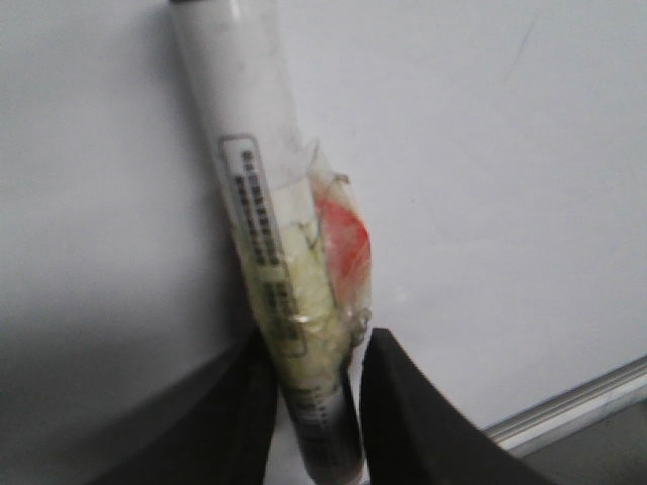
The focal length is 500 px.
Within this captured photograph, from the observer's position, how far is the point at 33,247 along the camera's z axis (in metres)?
0.09

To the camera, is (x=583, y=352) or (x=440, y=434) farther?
(x=583, y=352)

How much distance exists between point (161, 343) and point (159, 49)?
0.06 meters

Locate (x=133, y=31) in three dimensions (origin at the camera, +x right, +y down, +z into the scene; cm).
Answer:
(-3.2, -3.2, 8.5)

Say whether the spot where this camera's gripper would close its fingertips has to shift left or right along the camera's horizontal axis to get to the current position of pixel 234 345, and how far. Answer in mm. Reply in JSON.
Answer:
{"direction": "left", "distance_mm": 20}

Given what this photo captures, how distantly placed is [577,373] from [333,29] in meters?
0.15

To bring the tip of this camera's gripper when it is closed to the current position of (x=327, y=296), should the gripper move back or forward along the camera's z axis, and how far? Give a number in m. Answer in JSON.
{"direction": "back", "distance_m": 0.025}

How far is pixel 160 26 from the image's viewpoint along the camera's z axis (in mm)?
86

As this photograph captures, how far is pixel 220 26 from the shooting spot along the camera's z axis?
7.1 cm

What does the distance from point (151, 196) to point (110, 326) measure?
0.096ft

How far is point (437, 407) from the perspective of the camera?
0.269 ft

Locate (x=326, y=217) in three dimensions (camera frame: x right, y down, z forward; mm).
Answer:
(0, -1, 95)

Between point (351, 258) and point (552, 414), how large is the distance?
128 mm

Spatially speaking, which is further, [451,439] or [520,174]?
[520,174]

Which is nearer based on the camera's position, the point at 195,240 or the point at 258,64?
the point at 258,64

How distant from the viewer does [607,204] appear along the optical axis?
0.15 metres

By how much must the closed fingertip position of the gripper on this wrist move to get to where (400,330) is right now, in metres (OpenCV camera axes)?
(0.022, -0.003, 0.021)

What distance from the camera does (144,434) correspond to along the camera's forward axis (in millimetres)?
117

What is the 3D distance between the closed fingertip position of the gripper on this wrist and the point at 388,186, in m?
0.04

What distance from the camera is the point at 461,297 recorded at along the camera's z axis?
141 millimetres

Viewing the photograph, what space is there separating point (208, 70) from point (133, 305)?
55mm

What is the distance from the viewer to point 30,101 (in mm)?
84

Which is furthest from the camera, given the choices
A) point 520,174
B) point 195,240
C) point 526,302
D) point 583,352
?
point 583,352

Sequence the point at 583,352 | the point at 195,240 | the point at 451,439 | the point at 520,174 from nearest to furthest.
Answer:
the point at 451,439, the point at 195,240, the point at 520,174, the point at 583,352

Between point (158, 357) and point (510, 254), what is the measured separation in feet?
0.32

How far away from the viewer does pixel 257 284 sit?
0.285 ft

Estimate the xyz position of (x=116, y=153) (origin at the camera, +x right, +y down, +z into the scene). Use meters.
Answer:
(-0.038, -0.013, 0.092)
